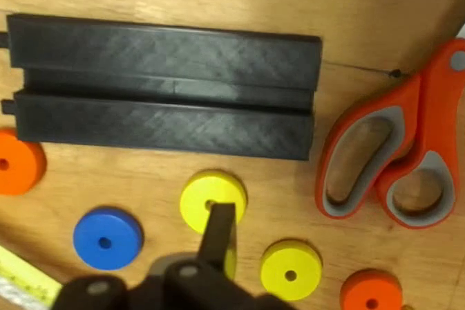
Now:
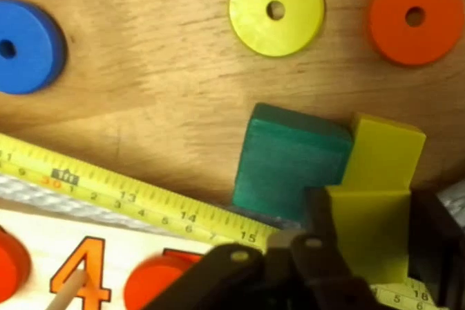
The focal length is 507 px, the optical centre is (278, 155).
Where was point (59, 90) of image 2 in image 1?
[125, 267]
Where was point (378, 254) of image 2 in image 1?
out of view
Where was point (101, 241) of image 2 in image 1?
out of view
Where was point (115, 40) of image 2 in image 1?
[178, 251]
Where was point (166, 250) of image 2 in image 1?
out of view
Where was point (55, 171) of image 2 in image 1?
out of view
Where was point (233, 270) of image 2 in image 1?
on the gripper
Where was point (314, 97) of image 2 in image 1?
out of view
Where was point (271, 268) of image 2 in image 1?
on the gripper
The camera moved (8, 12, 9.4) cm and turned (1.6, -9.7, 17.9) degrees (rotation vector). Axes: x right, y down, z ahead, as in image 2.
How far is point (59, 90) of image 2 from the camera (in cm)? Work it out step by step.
Match in image 1: (125, 267)
Lens distortion: small
With the camera's turn undone = (125, 267) rotated by (-1.6, 9.7, -17.9) degrees = (255, 306)
Disparity in y = 306 - 90 = 216 px
Pixels from centre = 306 - 155 = 151 px
Depth = (focal length * move down - pixels from centre * move ahead) / disparity = (507 * 12 - 151 * 9.4) / 216 = (6084 - 1419.4) / 216 = 4664.6 / 216 = 21.6 cm
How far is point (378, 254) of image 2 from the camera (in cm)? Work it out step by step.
Match in image 1: out of view, so can't triangulate
Estimated depth ~ 17.2 cm
